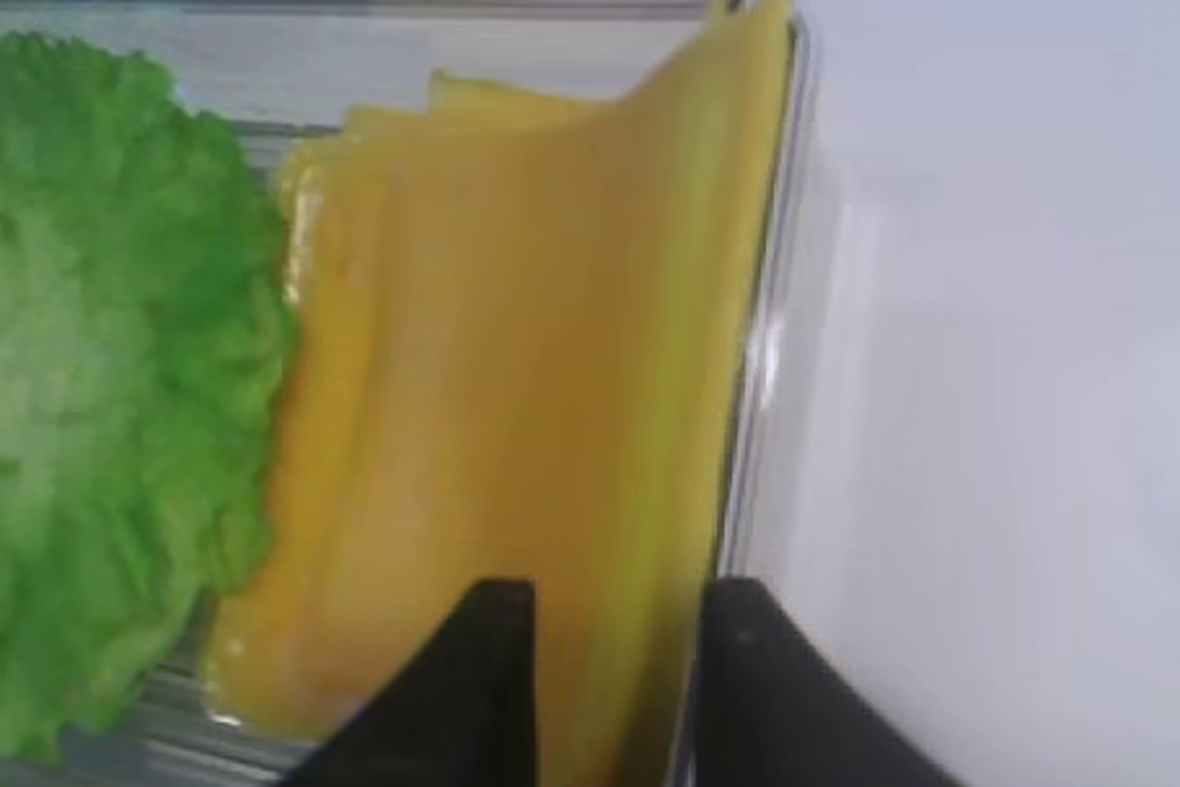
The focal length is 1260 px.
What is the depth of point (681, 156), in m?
0.135
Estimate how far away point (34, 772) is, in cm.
21.1
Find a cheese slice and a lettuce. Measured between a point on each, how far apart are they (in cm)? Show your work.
Cheese slice: at (536, 399), depth ~ 16.5 cm
Lettuce: at (19, 374), depth ~ 21.4 cm
Offset across the image ~ 9.0 cm
Depth offset = 21.4 - 16.5 = 4.9 cm
Straight-line distance = sqrt(offset across the image**2 + depth offset**2) = sqrt(9.0**2 + 4.9**2) = 10.2 cm
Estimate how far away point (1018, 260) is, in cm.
19.0
